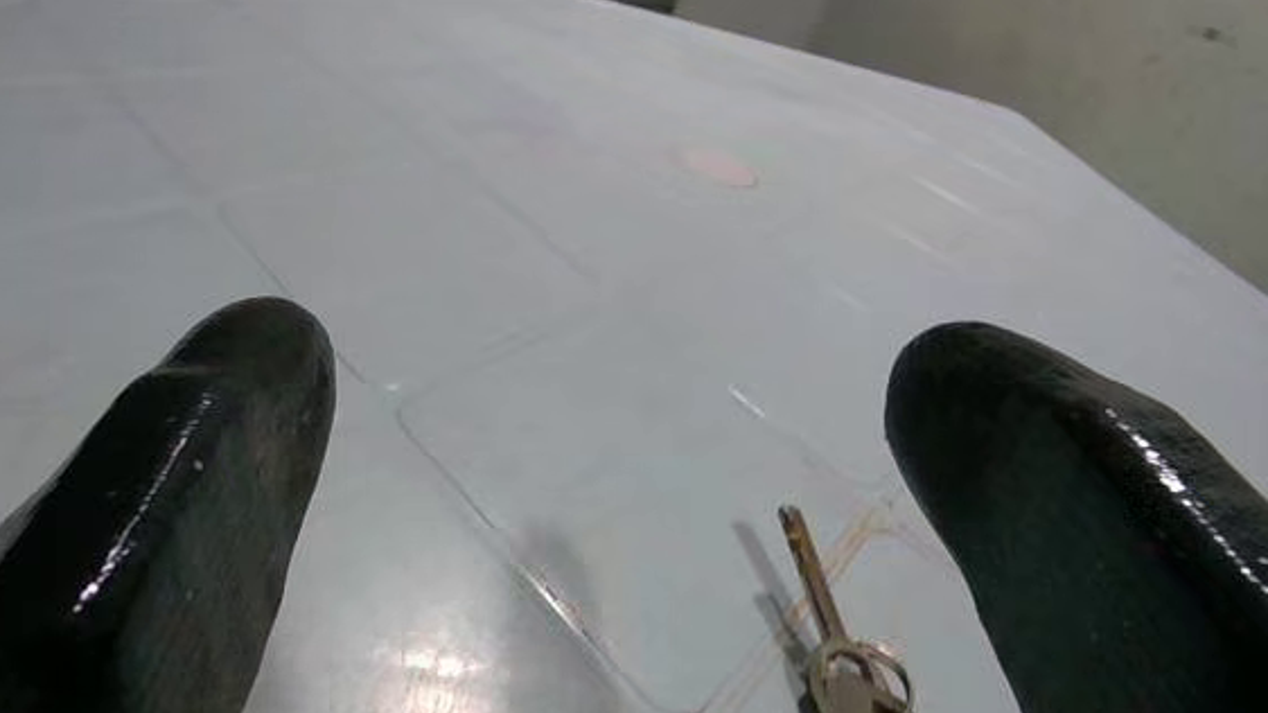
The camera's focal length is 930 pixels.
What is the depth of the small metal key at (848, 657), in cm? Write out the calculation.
True size ~ 1.8 cm
Opposite edges: (805, 669), (886, 648)
Size in the image = sqrt((886 - 805)**2 + (669 - 648)**2) = 84 px
Distance = focal length * true size / size in the image = 930 * 1.8 / 84 = 19.9 cm
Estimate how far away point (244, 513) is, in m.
0.076
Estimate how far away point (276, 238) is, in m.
0.304
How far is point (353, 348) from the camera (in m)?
0.261
